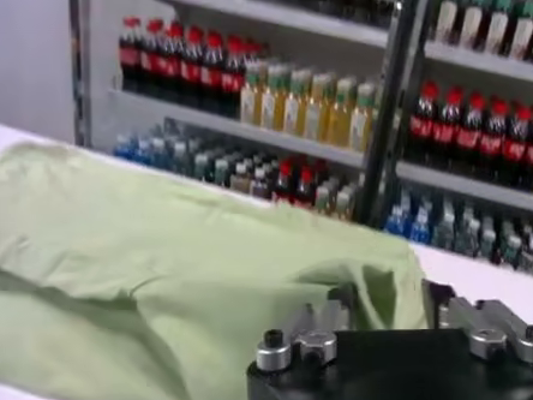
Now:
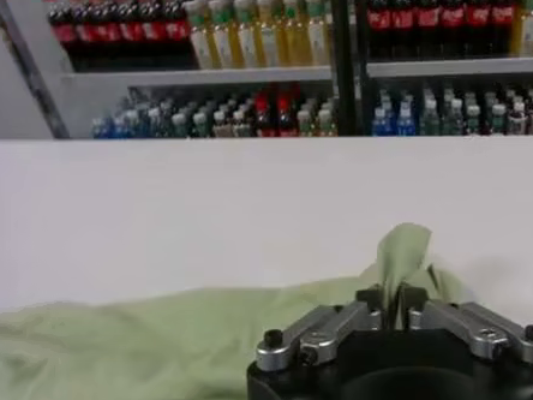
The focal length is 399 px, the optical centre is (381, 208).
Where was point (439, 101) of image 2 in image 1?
[458, 217]
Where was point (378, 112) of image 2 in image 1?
[396, 210]
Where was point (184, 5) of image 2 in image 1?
[246, 64]
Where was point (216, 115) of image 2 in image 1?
[238, 167]
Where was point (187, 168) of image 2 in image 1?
[192, 214]
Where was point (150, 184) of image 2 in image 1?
[146, 219]
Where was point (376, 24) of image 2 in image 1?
[417, 130]
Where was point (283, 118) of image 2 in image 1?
[302, 189]
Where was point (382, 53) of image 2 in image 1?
[415, 157]
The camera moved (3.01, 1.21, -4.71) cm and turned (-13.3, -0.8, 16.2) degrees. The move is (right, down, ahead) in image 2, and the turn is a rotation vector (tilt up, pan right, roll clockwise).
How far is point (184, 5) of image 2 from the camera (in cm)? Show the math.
Match in image 1: (246, 64)
Lens distortion: small
Without the rotation = (246, 64) rotated by (13.3, 0.8, -16.2) degrees = (186, 0)
Shift in y = 0 - 5 = -5 px, too small to triangulate
Depth ~ 118.0 cm
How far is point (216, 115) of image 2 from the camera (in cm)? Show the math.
Match in image 1: (238, 167)
Lens distortion: small
Without the rotation = (238, 167) rotated by (13.3, 0.8, -16.2) degrees = (219, 115)
Shift in x = 219 - 216 = 3 px, too small to triangulate
Depth ~ 133.0 cm
